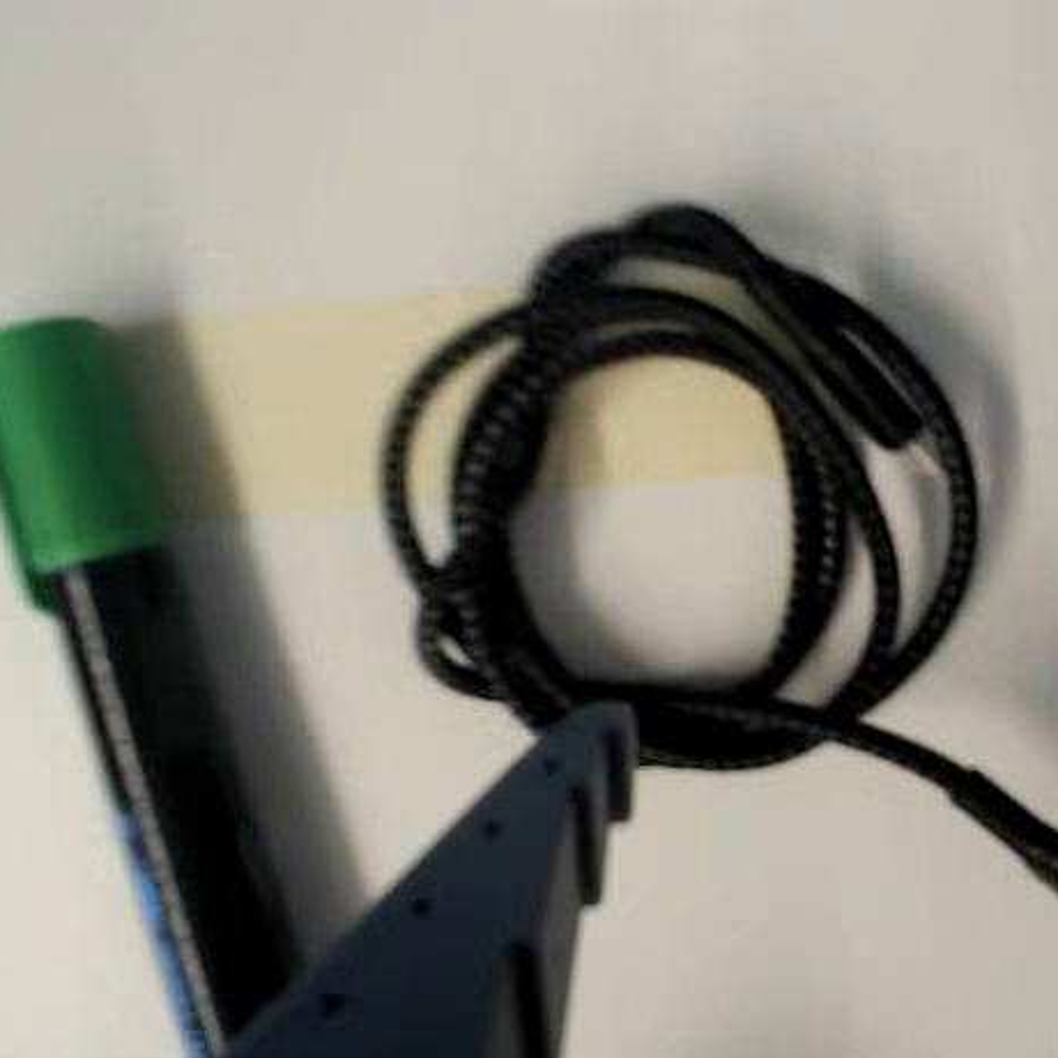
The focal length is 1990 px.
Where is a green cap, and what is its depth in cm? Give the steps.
Pixel: (60, 451)
Endpoints: (24, 323), (101, 559)
Span in the image = sqrt((101 - 24)^2 + (559 - 323)^2) = 248 px
Real span ≈ 3.2 cm
Distance from the camera = focal length * real span / span in the image = 1990 * 3.2 / 248 = 25.7 cm
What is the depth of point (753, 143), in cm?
25.9
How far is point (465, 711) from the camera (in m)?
0.27
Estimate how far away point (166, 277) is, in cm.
26.9
